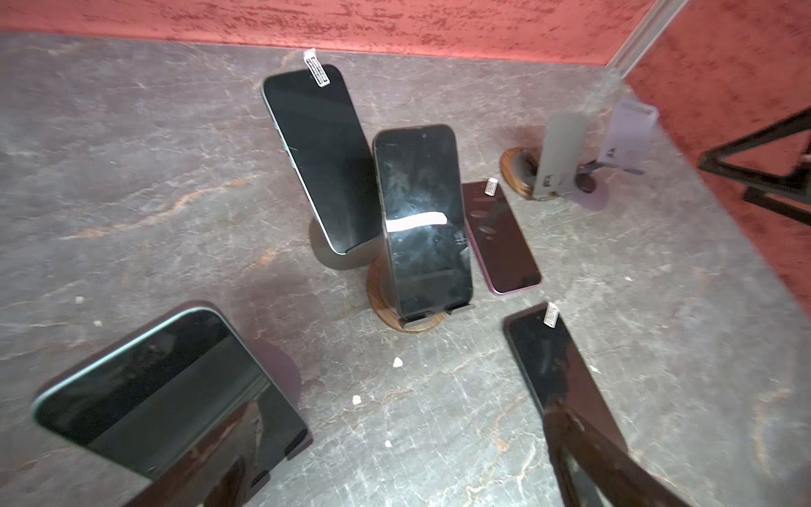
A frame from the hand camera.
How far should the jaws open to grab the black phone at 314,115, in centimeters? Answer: About 6.9 cm across.
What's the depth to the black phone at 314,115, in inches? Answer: It's about 9.5 in away.
